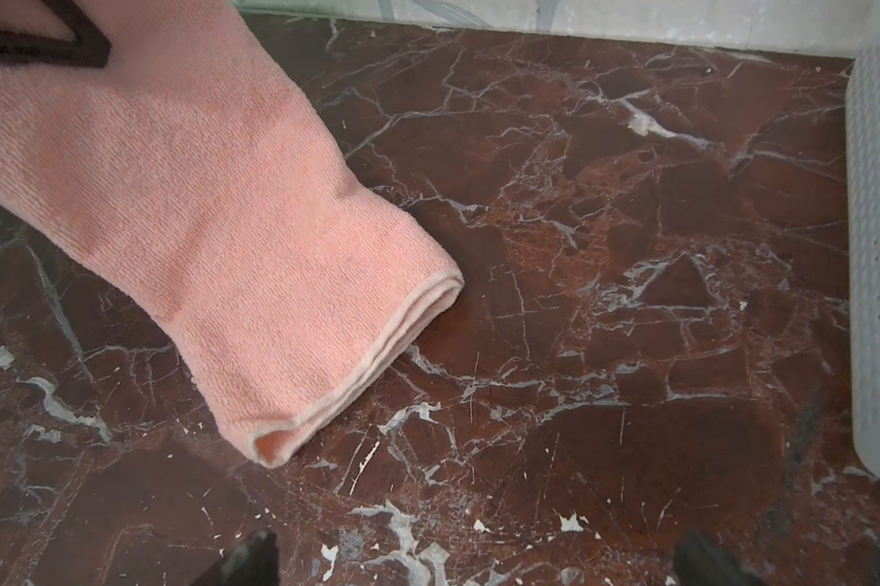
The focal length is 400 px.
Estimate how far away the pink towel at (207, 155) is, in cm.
23.9
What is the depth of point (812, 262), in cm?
25.7
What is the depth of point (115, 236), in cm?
23.9
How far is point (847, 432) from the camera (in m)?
0.21
